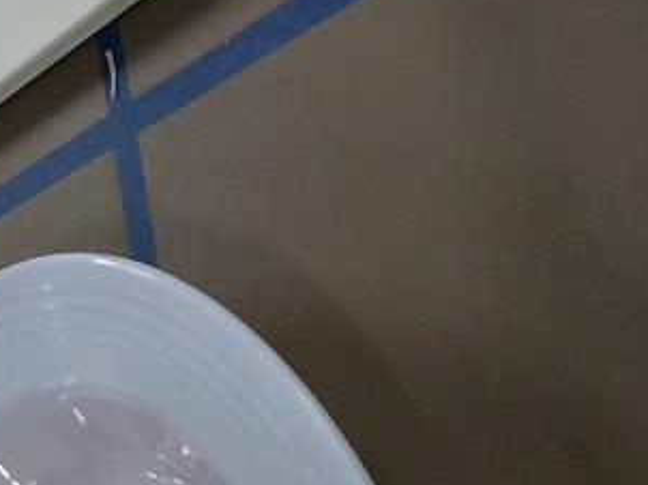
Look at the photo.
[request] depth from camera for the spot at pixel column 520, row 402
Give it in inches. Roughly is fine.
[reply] 8 in.
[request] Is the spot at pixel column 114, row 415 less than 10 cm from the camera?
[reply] No.
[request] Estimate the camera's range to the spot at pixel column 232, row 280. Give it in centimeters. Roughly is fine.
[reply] 24 cm.
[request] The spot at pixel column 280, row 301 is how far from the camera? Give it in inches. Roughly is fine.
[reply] 9 in.
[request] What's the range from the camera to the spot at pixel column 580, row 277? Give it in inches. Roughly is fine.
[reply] 7 in.
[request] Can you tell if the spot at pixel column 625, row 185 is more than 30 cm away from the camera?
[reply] No.
